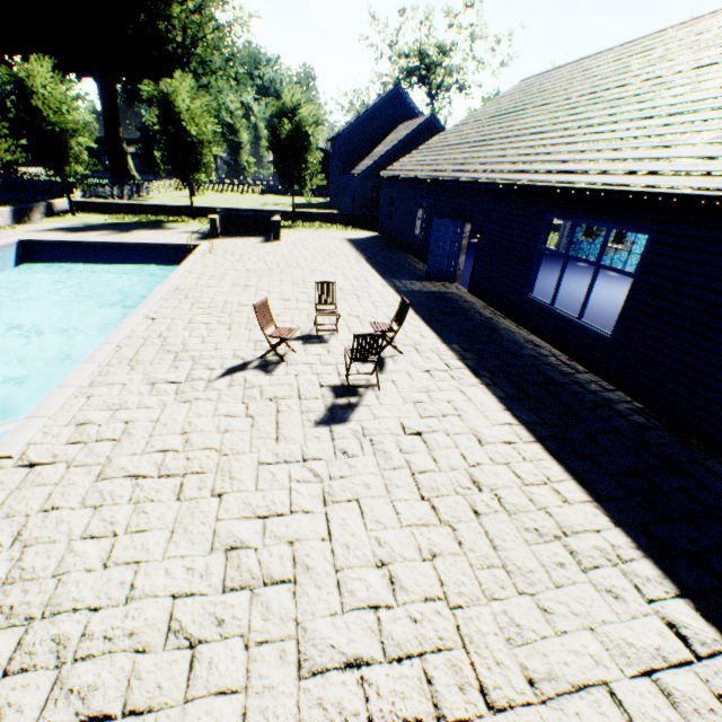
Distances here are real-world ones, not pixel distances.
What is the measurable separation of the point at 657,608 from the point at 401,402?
12.6 ft

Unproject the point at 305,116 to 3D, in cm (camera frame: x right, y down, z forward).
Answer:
(-340, -1485, 2195)

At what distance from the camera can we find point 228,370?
267 inches

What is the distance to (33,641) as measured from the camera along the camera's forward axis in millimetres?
2836

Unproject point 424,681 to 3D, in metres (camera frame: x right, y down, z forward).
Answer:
(0.49, 2.46, 2.76)

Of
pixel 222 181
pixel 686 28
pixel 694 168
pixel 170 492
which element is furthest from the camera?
pixel 222 181

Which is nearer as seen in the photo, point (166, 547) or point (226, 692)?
point (226, 692)

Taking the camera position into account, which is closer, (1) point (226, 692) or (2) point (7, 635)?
(1) point (226, 692)

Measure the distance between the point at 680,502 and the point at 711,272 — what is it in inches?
136

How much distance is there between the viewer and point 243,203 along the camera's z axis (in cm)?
3781

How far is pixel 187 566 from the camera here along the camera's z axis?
3436 millimetres

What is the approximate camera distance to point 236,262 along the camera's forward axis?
14477 mm

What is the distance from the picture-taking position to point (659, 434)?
580 centimetres

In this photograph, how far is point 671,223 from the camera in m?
5.95

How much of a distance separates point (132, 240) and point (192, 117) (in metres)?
10.1

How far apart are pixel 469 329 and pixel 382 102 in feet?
115

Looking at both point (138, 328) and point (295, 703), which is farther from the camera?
point (138, 328)

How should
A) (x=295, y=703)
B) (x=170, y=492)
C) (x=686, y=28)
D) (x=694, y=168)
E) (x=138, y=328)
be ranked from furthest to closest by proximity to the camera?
(x=686, y=28) → (x=138, y=328) → (x=694, y=168) → (x=170, y=492) → (x=295, y=703)

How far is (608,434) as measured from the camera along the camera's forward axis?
5719mm

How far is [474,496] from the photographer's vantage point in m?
4.42

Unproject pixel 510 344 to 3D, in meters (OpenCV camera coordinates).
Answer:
(3.61, -0.39, 8.71)

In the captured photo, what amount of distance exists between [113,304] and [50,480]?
49.2 ft

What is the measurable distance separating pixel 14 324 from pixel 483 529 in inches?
677
